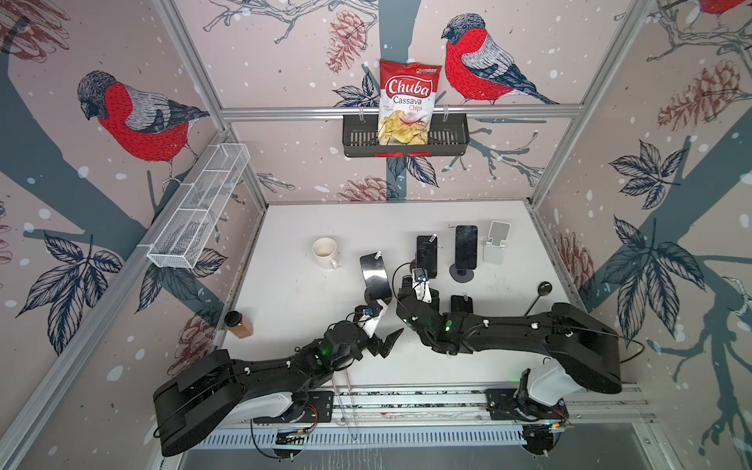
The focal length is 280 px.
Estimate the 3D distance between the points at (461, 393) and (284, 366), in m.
0.494
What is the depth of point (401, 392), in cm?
78.0
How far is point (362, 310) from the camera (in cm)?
77.4
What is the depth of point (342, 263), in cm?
105.4
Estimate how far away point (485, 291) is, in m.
0.964
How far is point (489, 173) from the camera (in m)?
1.186
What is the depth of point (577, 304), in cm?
98.7
